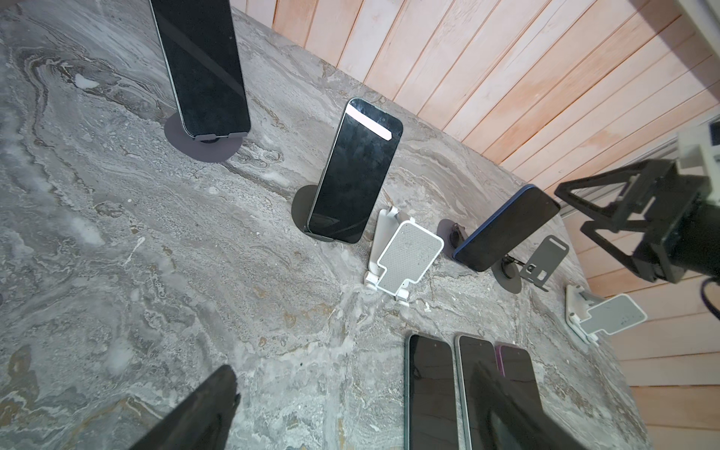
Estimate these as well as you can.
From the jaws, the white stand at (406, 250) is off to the right as seen in the photo.
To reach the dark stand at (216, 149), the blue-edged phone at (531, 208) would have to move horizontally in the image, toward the left.
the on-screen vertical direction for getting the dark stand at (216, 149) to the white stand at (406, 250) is down
